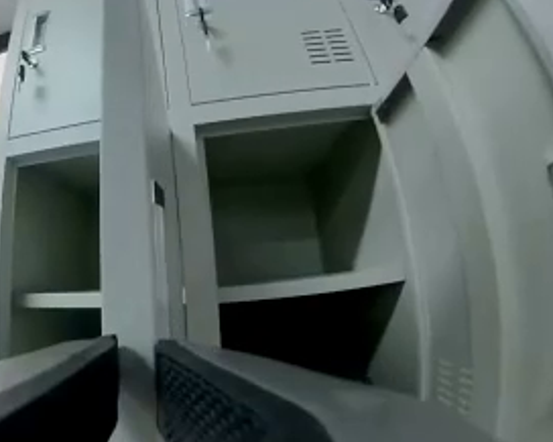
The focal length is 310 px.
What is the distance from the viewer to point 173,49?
0.399m

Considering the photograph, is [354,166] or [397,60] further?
[354,166]

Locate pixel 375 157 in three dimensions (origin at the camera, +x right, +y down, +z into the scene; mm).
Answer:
(149, -90, 486)

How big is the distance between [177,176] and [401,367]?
41.2cm

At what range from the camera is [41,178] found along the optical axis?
1.403 ft

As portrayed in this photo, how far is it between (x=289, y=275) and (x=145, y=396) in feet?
2.297

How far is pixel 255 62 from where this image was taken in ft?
1.358

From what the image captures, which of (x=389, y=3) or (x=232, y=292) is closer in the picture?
(x=232, y=292)

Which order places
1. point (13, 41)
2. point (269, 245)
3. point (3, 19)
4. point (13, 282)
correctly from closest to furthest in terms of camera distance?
point (13, 282) < point (13, 41) < point (269, 245) < point (3, 19)

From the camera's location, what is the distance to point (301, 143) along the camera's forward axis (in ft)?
1.901

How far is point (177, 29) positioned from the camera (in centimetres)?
40.8

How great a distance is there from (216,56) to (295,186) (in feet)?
1.511

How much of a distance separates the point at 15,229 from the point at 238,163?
43.9cm

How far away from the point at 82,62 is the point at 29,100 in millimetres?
108

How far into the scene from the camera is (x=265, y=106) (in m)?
0.402

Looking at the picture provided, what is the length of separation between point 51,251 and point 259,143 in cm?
43.0

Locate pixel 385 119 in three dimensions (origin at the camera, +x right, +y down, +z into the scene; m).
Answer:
(0.150, -0.130, 0.425)

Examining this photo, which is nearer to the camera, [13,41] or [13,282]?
[13,282]

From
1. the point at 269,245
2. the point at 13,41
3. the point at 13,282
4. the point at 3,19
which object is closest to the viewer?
the point at 13,282

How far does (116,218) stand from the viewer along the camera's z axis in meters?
0.108

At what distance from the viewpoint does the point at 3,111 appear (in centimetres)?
33.4

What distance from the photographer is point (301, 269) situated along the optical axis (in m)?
0.803

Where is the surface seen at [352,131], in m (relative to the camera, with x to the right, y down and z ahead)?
(0.132, -0.145, 0.535)
